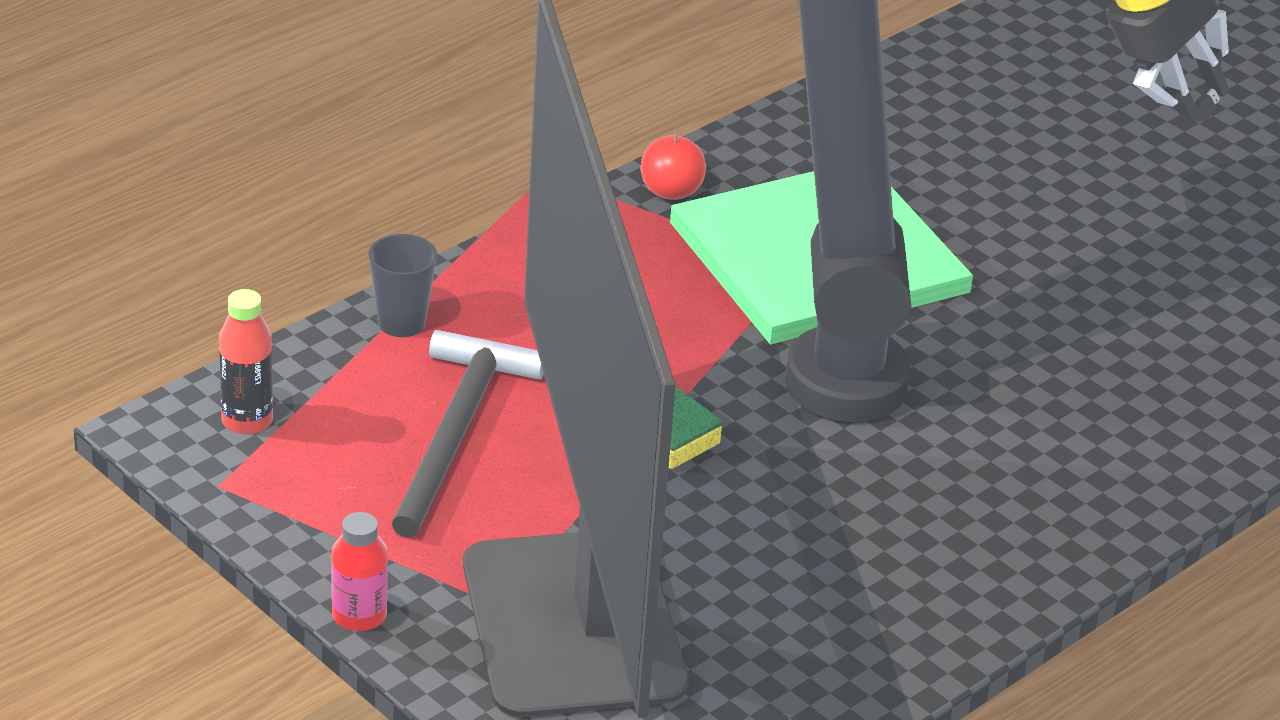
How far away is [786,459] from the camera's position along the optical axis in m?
2.98

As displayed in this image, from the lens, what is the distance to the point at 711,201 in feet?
10.71

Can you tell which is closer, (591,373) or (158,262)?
(591,373)

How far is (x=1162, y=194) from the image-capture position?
3364 millimetres

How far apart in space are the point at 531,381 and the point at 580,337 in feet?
1.45

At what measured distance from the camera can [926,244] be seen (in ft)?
10.59

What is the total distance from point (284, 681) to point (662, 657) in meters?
0.96

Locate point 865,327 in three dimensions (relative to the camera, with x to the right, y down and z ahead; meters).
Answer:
(0.210, -0.030, 2.969)

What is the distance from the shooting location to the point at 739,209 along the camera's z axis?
10.683 feet

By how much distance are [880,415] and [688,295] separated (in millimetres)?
259

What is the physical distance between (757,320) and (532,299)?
1.158 ft

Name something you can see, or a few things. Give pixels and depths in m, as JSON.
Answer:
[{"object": "monitor", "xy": [602, 436], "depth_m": 2.548}, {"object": "bottle", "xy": [359, 574], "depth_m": 2.725}]

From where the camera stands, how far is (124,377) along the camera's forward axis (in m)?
4.02

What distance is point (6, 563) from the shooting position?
3.73m

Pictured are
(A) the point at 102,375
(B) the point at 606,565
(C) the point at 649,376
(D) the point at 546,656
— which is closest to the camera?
(C) the point at 649,376

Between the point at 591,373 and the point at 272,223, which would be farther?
the point at 272,223

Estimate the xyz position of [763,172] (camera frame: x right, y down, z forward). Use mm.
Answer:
(130, -197, 3352)

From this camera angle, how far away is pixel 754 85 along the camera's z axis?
4.63 metres
